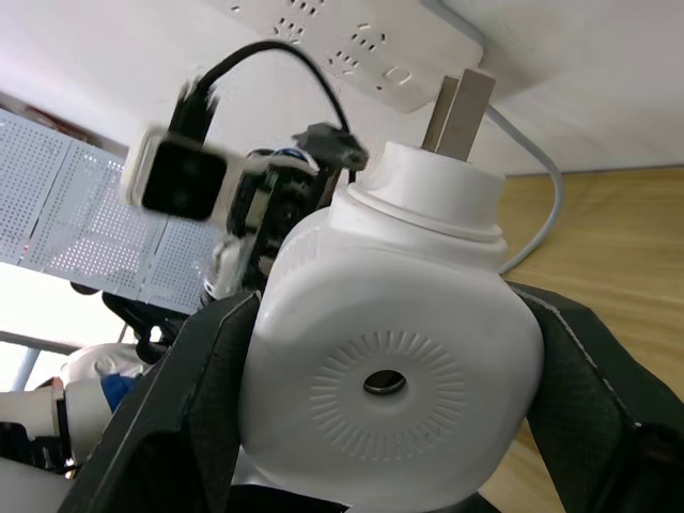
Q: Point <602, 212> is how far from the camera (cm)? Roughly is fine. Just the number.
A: 36
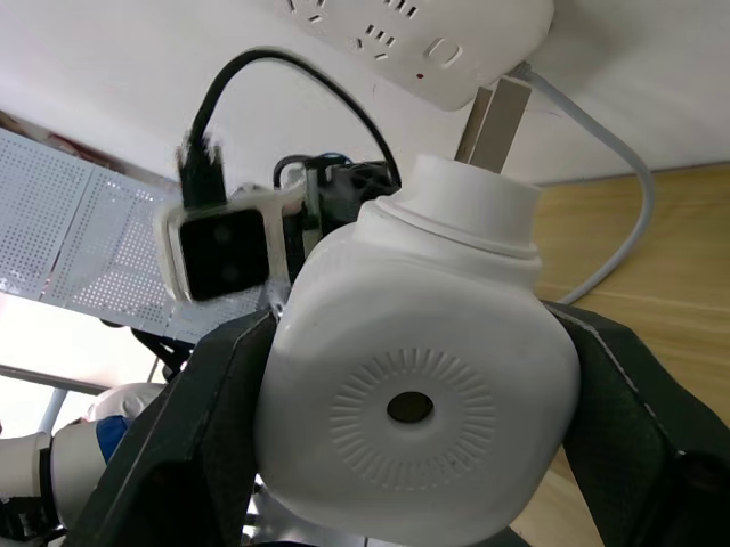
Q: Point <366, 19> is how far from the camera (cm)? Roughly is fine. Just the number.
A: 22
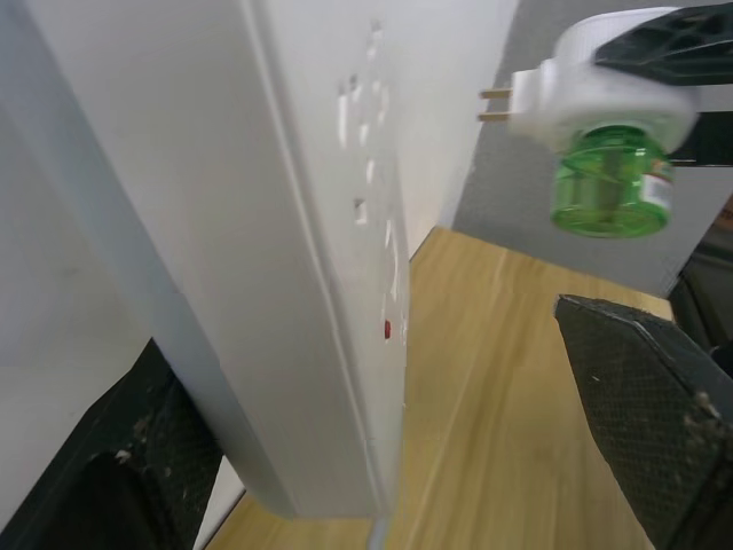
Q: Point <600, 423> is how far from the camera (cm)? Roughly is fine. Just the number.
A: 8
